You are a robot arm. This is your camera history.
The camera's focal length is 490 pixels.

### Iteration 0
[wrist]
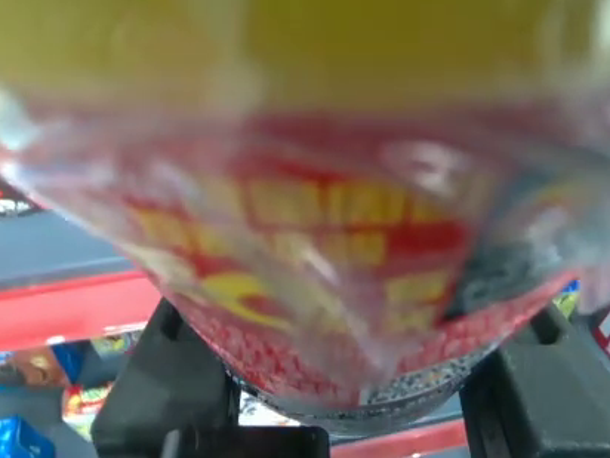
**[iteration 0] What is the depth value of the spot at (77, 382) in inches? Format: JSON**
{"estimate_in": 24.7}

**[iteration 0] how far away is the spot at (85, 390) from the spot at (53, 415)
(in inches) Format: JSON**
{"estimate_in": 3.4}


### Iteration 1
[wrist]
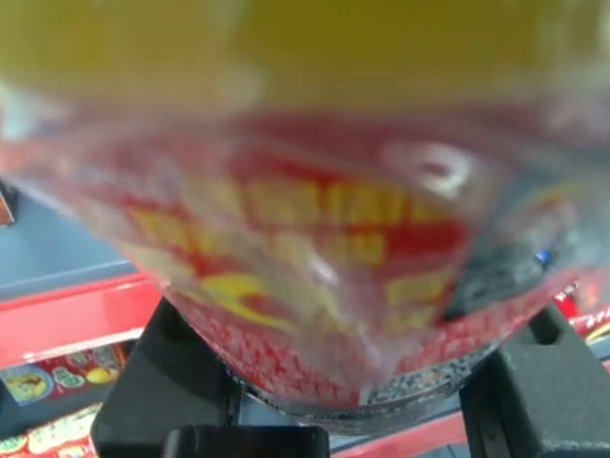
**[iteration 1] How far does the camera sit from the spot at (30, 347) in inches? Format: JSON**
{"estimate_in": 11.2}


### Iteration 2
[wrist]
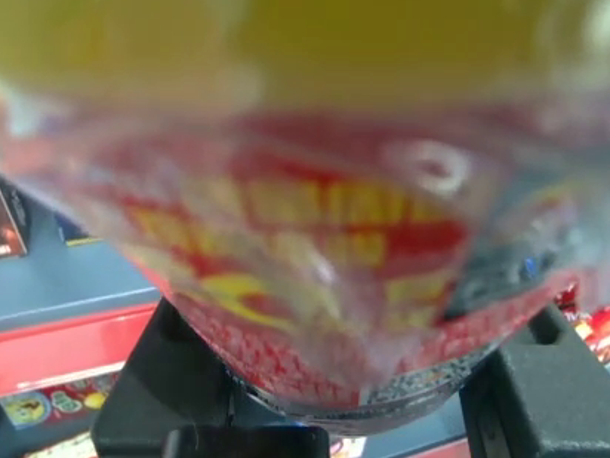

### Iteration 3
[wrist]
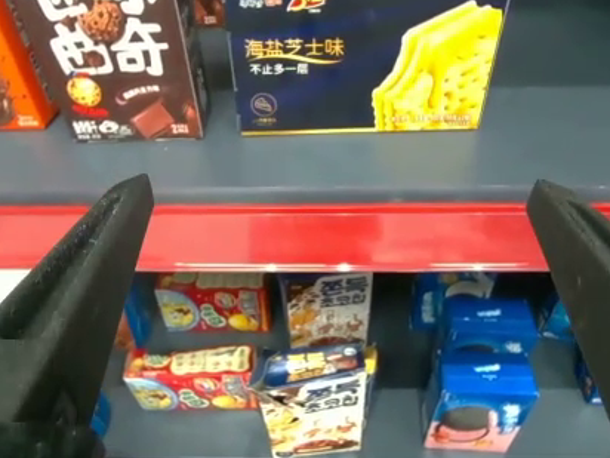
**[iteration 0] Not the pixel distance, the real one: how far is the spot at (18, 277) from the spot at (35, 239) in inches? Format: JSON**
{"estimate_in": 1.2}

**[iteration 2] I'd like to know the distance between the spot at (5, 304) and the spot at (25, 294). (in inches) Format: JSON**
{"estimate_in": 0.5}

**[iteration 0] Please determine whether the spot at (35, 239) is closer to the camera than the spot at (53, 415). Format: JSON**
{"estimate": true}

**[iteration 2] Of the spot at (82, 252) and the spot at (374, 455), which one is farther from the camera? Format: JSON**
{"estimate": "spot at (374, 455)"}

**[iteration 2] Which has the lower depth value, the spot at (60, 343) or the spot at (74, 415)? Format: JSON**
{"estimate": "spot at (60, 343)"}

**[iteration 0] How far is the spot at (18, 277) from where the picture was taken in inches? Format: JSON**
{"estimate_in": 11.6}

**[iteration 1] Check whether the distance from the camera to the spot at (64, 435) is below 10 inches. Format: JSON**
{"estimate": false}

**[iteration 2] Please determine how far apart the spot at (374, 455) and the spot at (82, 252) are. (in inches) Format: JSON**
{"estimate_in": 18.9}

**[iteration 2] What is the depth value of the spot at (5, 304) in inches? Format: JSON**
{"estimate_in": 11.9}

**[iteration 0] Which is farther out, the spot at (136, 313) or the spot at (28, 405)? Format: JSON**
{"estimate": "spot at (28, 405)"}

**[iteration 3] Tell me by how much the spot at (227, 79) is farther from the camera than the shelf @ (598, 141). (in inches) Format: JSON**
{"estimate_in": 1.9}

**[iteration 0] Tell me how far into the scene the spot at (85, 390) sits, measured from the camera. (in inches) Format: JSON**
{"estimate_in": 22.5}

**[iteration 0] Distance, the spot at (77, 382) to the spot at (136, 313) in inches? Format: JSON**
{"estimate_in": 15.6}

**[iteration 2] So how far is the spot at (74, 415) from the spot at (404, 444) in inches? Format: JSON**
{"estimate_in": 17.0}

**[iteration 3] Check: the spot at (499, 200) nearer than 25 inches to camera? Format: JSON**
{"estimate": true}

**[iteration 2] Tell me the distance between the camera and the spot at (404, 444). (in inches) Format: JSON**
{"estimate_in": 26.0}

